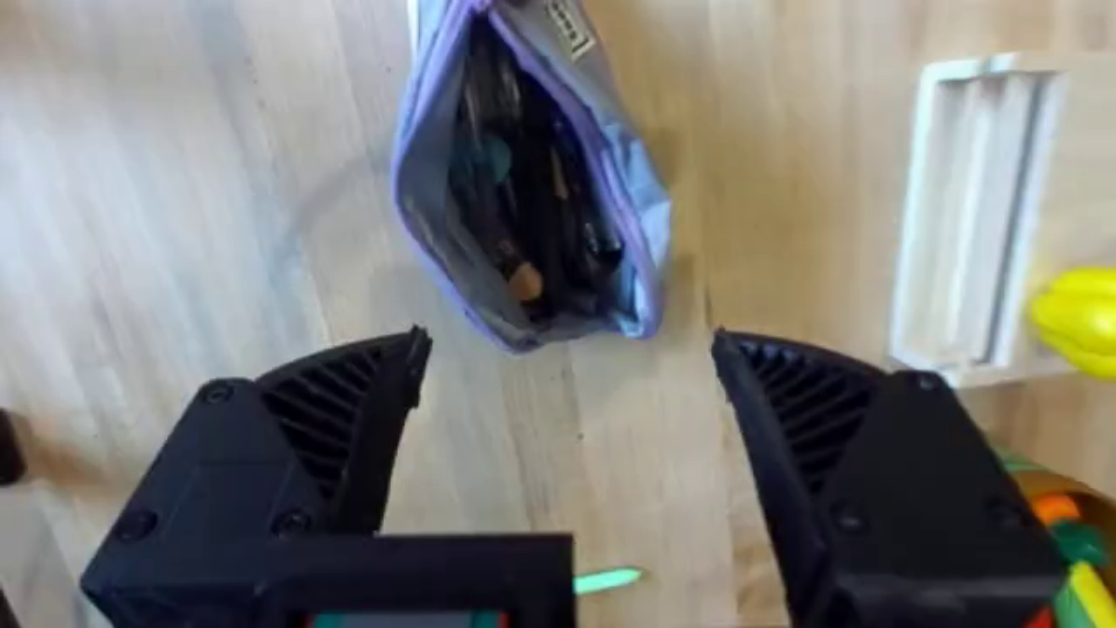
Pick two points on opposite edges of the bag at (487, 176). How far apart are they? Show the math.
Real span ≈ 11.2 cm
Opposite edges: (393, 176), (656, 176)
Apparent span = 656 - 393 = 263 px
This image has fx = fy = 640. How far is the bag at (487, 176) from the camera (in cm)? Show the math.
Depth = focal length · real span / apparent span = 640 · 11.2 / 263 = 27.3 cm
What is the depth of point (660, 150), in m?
0.37
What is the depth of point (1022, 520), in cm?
10.8
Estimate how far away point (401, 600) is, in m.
0.10
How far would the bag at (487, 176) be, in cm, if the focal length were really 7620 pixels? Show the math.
Depth = focal length · real span / apparent span = 7620 · 11.2 / 263 = 324.5 cm
